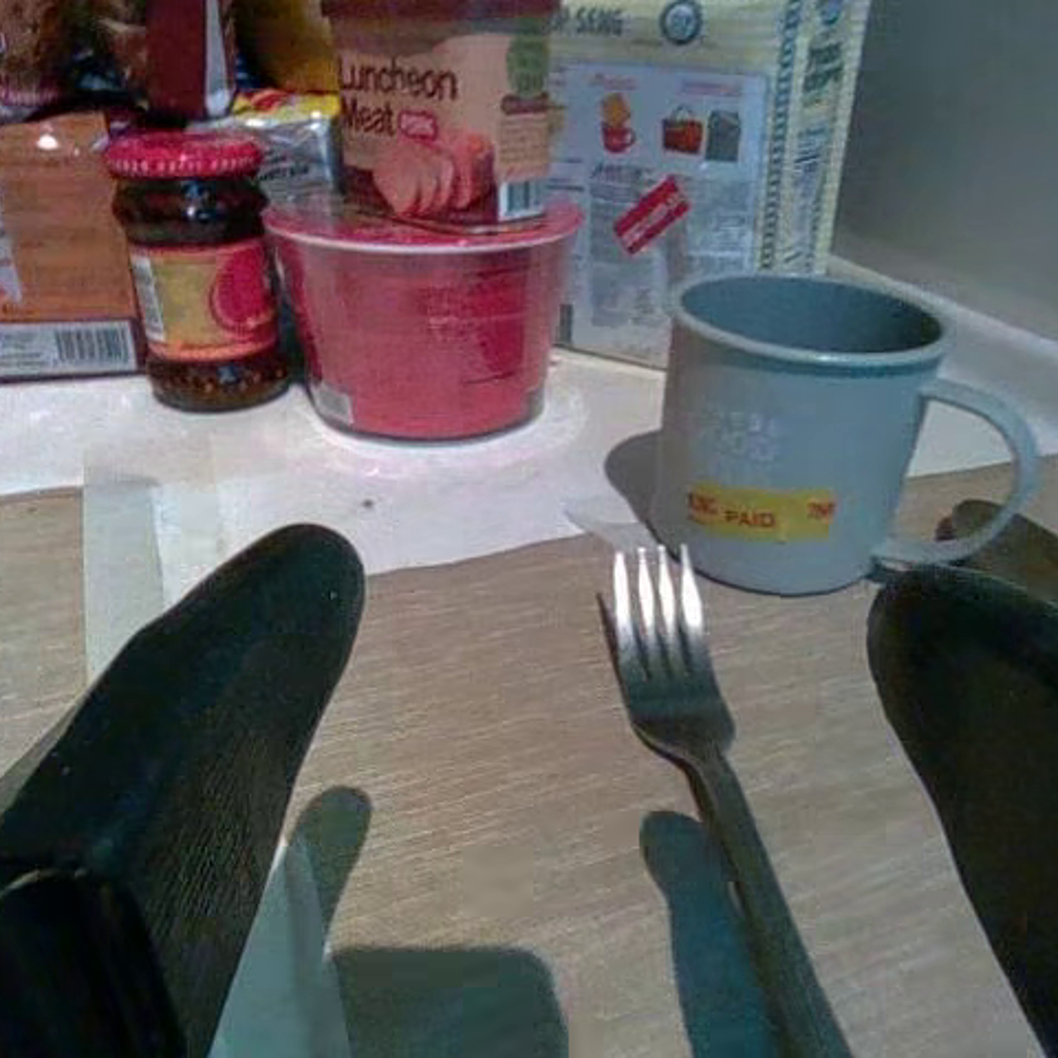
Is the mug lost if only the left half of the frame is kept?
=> yes
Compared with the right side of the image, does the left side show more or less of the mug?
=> less
